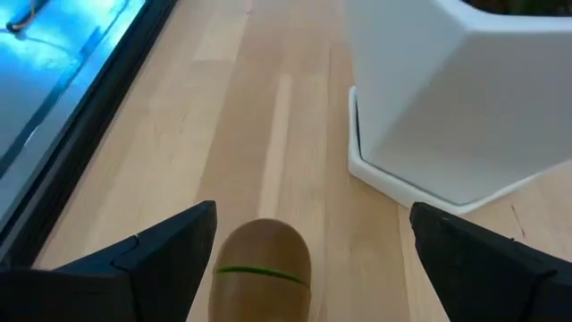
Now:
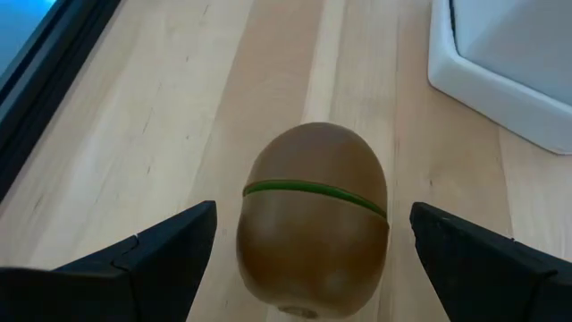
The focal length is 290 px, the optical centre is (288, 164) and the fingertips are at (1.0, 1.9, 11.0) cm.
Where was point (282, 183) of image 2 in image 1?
[238, 267]
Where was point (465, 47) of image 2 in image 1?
[366, 153]
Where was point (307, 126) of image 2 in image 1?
[256, 222]
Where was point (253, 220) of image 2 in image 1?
[220, 291]
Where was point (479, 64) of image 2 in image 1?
[375, 165]
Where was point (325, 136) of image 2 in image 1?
[268, 230]
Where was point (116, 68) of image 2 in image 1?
[118, 161]
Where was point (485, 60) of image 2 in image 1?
[378, 162]
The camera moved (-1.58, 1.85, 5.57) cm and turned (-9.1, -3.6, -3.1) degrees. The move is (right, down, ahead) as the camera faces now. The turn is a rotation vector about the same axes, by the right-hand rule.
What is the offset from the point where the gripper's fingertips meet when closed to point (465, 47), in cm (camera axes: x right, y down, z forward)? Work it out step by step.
Match in image 1: (366, 153)
Lens distortion: small
With the camera's turn undone = (366, 153) rotated by (9.1, 3.6, 3.1) degrees = (389, 110)
Parallax in x = 389 - 465 = -76 px
Pixels from centre = 389 - 288 = 101 px
Depth = (focal length * move right - pixels from centre * move ahead) / parallax = (290 * (-1.58) - 101 * 5.57) / (-76) = (-458.2 - 562.57) / (-76) = -1020.77 / (-76) = 13.4 cm
Right of the camera = (x - centre x) * depth / focal length = (465 - 288) * 13.4 / 290 = 8.2 cm
Down from the camera = (y - centre y) * depth / focal length = (47 - 164) * 13.4 / 290 = -5.4 cm
From the fingertips = (right, down, depth) - fingertips = (8.2, -5.4, 13.4) - (1.0, 1.9, 11.0) = (7.2, -7.3, 2.4) cm
Would the fingertips close on that exact spot? no
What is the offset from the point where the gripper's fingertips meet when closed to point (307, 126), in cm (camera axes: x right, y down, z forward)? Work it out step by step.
Match in image 1: (256, 222)
Lens distortion: small
With the camera's turn undone = (256, 222) rotated by (9.1, 3.6, 3.1) degrees = (273, 174)
Parallax in y = 174 - 126 = 48 px
Pixels from centre = 174 - 164 = 10 px
Depth = (focal length * move down - pixels from centre * move ahead) / parallax = (290 * 1.85 - 10 * 5.57) / 48 = (536.5 - 55.7) / 48 = 480.8 / 48 = 10.0 cm
Right of the camera = (x - centre x) * depth / focal length = (307 - 288) * 10.0 / 290 = 0.7 cm
Down from the camera = (y - centre y) * depth / focal length = (126 - 164) * 10.0 / 290 = -1.3 cm
From the fingertips = (right, down, depth) - fingertips = (0.7, -1.3, 10.0) - (1.0, 1.9, 11.0) = (-0.3, -3.2, -1.0) cm
Would the fingertips close on that exact spot? no
